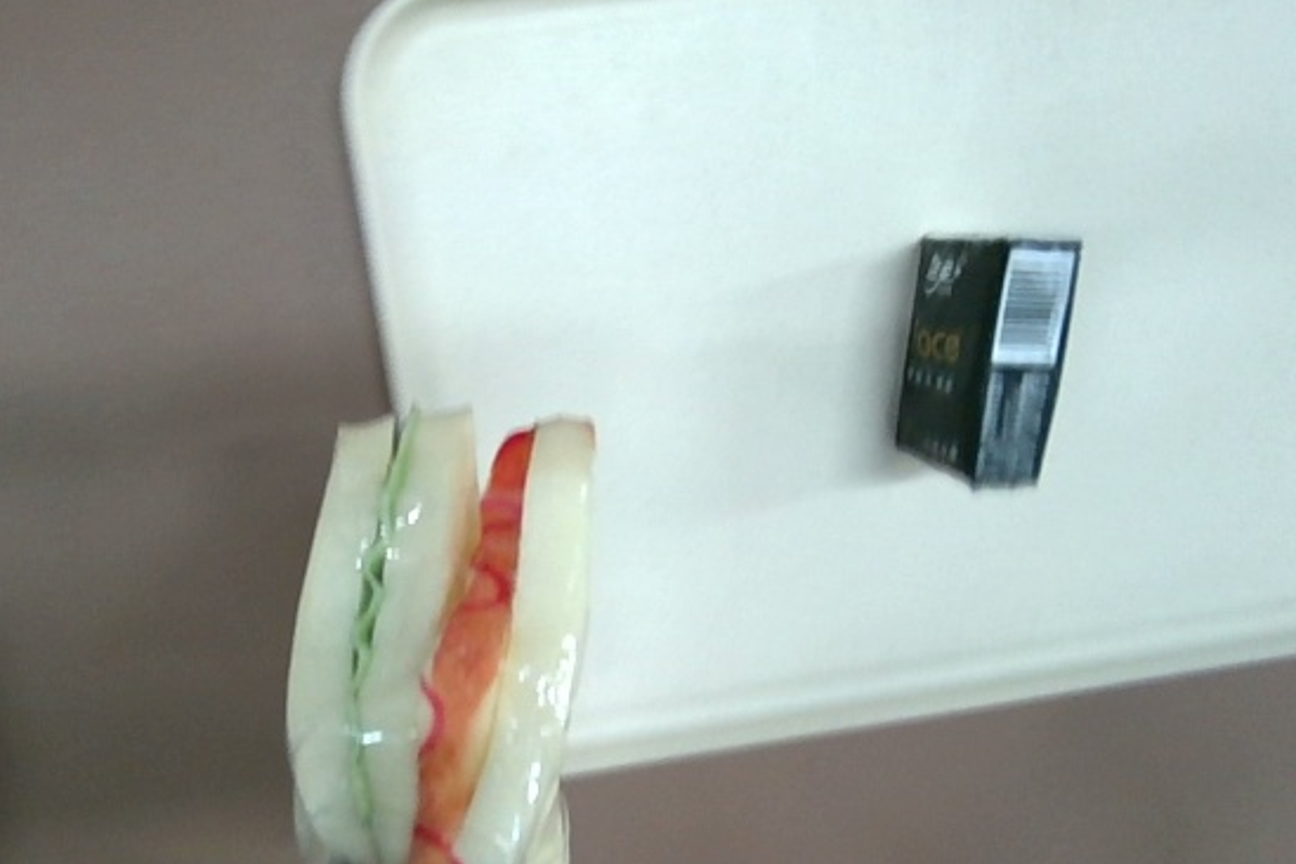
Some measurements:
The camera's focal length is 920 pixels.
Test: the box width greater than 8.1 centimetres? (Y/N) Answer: N
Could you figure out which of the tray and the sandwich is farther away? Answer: the tray
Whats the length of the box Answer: roughly 7.3 centimetres
